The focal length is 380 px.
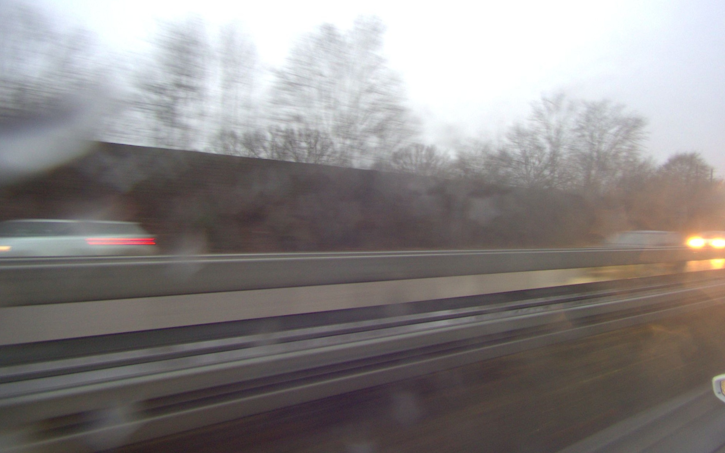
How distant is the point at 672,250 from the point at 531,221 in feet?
88.3

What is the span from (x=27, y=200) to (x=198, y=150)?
26.5 ft

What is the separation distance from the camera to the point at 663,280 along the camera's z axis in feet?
20.0

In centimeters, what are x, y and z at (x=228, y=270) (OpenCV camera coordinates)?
(-79, 25, 223)

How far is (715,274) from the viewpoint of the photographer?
702 cm

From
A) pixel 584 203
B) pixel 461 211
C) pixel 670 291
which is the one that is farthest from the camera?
pixel 584 203

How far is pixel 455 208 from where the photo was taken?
2433 centimetres

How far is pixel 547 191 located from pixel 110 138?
115ft

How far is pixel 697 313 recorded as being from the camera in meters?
6.03

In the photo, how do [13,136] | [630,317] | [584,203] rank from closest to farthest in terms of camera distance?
1. [630,317]
2. [13,136]
3. [584,203]

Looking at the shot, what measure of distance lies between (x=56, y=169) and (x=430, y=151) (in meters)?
20.8

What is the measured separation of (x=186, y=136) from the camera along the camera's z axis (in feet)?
68.1

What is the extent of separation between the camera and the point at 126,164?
2029 centimetres

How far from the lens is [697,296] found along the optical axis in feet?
18.1

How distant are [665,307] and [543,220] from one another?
92.2 ft

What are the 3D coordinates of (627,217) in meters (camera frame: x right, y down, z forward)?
(28.48, -0.94, 40.41)

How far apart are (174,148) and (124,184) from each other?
3.59 metres

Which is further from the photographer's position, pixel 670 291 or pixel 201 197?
pixel 201 197

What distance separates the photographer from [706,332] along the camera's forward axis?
5056mm

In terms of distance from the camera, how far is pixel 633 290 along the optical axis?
201 inches

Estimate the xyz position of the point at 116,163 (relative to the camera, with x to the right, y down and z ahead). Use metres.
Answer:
(-12.97, -3.18, 20.03)

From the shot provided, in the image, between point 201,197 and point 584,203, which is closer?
point 201,197

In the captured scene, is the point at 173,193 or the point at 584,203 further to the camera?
the point at 584,203
